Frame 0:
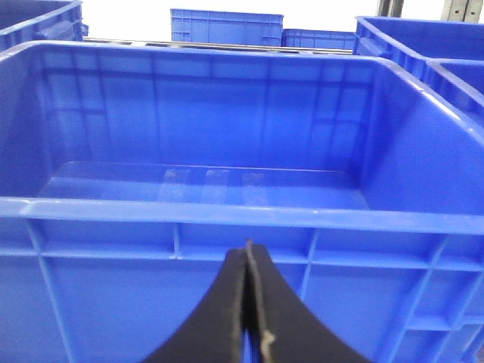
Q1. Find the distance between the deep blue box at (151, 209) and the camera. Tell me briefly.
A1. I'd estimate 162 millimeters.

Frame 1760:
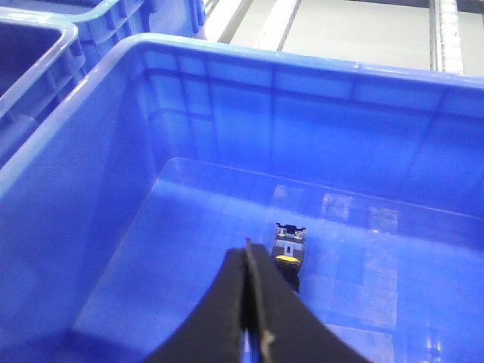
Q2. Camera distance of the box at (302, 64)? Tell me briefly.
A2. The camera is 298 millimeters from the box at (302, 64).

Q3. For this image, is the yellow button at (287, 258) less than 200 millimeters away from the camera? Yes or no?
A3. no

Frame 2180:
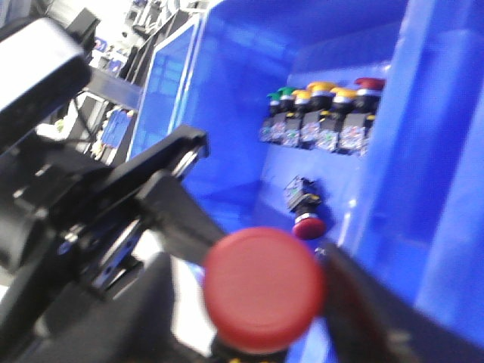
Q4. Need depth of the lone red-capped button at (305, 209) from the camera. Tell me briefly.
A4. 460 millimeters.

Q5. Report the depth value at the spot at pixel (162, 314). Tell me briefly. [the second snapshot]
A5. Depth: 330 millimeters.

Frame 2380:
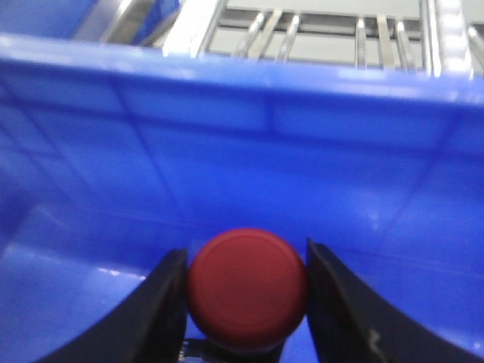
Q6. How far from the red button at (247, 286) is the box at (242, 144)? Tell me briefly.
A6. My estimate is 76 millimeters.

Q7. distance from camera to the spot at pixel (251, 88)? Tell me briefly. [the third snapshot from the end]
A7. It's about 332 millimeters away.

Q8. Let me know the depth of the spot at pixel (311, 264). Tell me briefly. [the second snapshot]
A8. 352 millimeters.

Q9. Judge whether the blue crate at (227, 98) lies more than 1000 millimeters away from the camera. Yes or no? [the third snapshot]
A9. no

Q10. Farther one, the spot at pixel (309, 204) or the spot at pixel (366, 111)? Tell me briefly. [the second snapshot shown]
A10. That's the spot at pixel (309, 204).

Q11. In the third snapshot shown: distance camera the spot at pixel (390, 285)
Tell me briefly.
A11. It's about 190 millimeters away.

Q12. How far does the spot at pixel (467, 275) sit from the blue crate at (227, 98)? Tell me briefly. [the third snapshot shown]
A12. Straight line: 484 millimeters.

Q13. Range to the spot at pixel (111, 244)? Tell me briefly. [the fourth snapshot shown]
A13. It's about 271 millimeters away.

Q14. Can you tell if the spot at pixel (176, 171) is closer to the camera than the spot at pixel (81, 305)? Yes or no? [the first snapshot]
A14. no

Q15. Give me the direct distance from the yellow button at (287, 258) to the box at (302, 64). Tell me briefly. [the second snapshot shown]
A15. They're about 163 millimeters apart.

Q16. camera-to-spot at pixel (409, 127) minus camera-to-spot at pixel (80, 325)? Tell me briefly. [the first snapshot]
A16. 147 millimeters, approximately.

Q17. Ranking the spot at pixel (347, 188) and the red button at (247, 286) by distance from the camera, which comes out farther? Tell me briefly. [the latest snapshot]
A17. That would be the spot at pixel (347, 188).

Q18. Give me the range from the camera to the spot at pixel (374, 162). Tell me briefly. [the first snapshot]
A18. Roughly 430 millimeters from the viewpoint.

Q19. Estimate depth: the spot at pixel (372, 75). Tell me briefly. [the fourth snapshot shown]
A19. Close to 135 millimeters.

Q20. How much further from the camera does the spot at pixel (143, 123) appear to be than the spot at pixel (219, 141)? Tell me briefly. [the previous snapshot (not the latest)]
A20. by 403 millimeters

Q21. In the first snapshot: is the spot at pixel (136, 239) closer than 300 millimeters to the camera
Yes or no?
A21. yes

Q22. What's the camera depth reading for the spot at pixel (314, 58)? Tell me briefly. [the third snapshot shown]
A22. Maybe 547 millimeters.

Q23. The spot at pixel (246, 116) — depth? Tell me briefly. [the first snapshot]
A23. About 460 millimeters.

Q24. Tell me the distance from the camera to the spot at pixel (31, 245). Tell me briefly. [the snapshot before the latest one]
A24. I'd say 148 millimeters.

